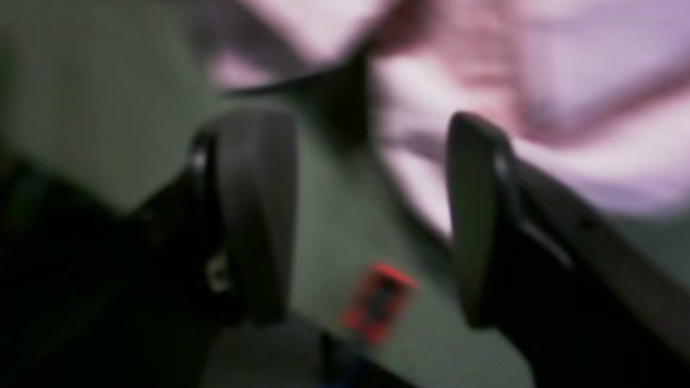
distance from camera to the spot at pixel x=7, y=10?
28.5 centimeters
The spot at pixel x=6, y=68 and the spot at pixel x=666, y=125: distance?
31.4 centimeters
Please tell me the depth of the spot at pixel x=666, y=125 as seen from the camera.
16.5 centimeters
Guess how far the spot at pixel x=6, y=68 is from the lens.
28.3 centimeters
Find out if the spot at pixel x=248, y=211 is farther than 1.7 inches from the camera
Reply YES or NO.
YES
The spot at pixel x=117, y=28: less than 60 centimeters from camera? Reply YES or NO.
YES
